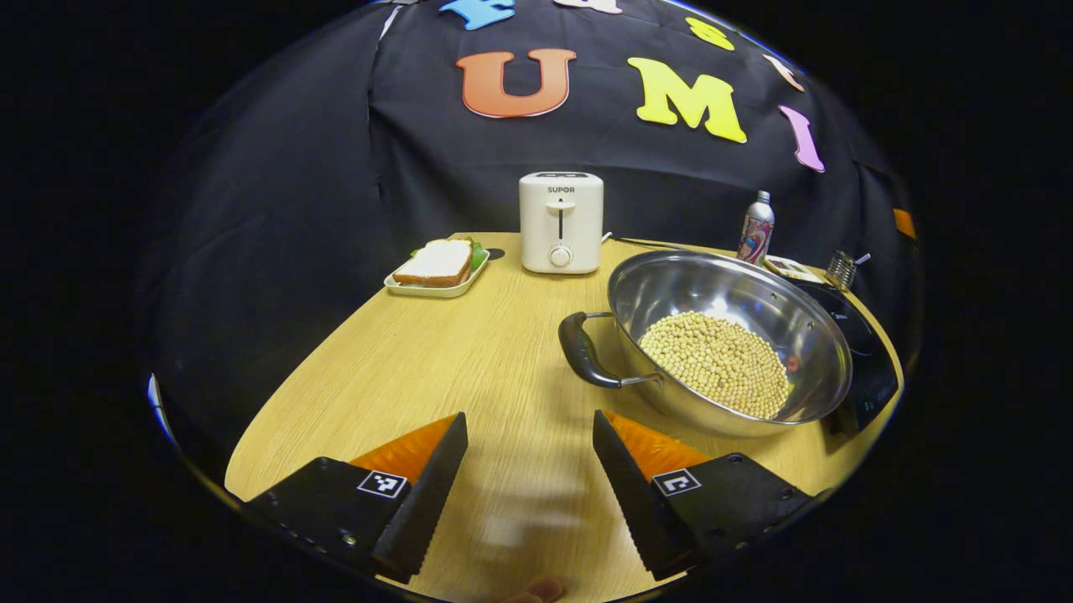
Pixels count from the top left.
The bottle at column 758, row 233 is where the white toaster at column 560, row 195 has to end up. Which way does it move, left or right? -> Right.
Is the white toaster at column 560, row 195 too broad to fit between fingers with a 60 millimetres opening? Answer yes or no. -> Yes.
